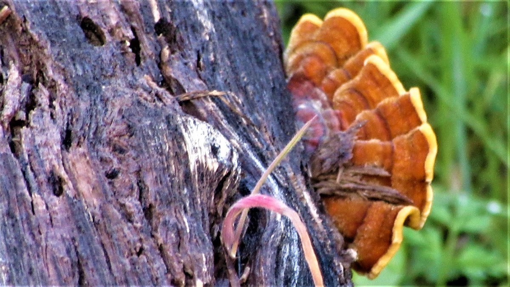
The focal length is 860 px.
Q: If you measured the turkey tail mushroom with a tape, what would you get along its longest side in cm? Round it. Digits only.
A: 5
Q: Can you tell how far the pink plant stem located at (263, 180) is from the camera in cm? Round it. Digits only.
A: 15
